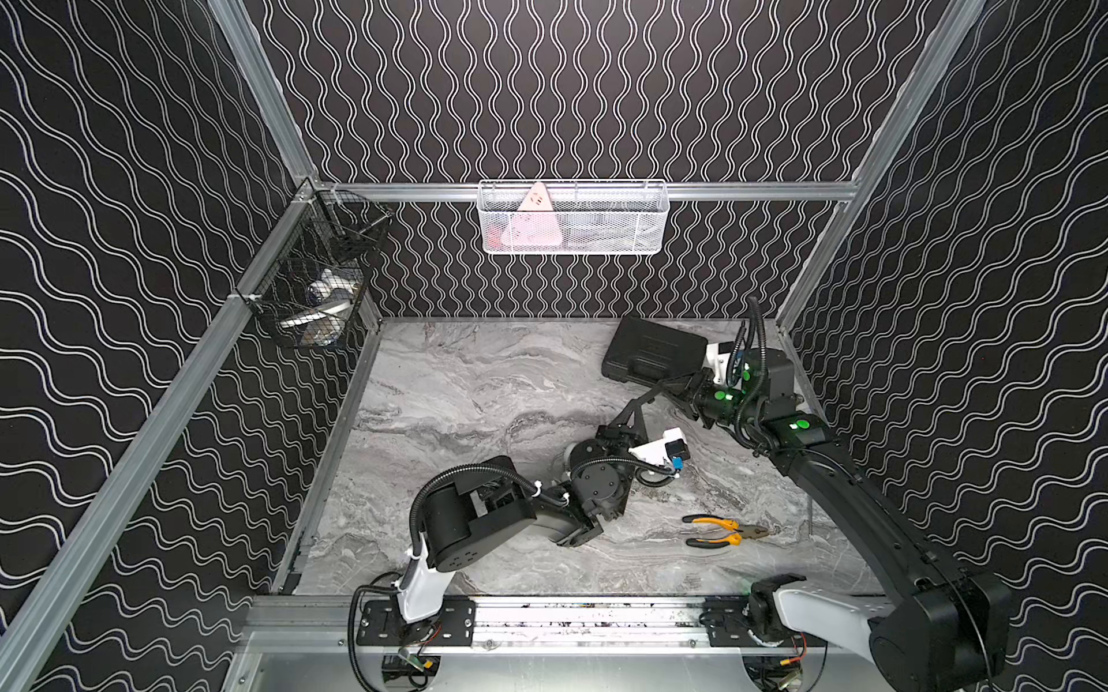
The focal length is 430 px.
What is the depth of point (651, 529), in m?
0.87
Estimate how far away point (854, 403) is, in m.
0.98
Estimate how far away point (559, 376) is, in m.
1.11
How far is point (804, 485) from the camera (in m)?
0.54
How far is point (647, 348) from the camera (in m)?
1.09
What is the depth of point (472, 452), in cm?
97.0
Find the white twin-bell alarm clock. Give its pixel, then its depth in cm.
(599, 485), 63.5 cm
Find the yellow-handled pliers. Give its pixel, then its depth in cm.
(738, 530), 85.8 cm
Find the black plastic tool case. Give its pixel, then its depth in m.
(640, 352), 1.090 m
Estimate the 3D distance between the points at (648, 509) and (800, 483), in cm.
39.6
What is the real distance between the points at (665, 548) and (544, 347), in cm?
57.6
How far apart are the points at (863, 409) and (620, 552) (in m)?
0.62
